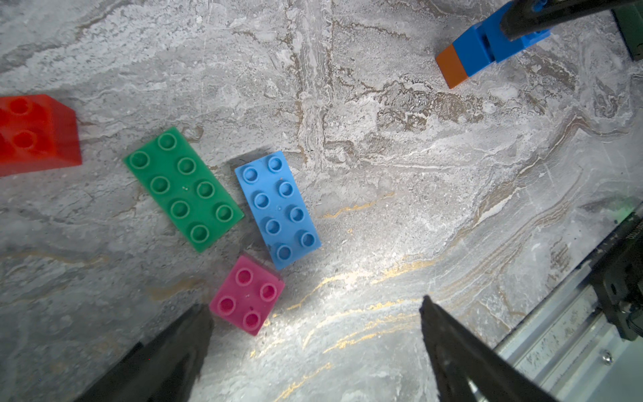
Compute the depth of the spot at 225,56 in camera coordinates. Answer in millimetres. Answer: 159
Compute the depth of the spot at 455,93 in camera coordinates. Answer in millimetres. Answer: 211
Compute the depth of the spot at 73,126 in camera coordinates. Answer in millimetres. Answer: 129
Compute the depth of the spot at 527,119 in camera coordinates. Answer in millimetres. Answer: 233
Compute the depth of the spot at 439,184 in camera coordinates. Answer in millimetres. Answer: 196
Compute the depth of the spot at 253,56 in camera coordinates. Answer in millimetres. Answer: 165
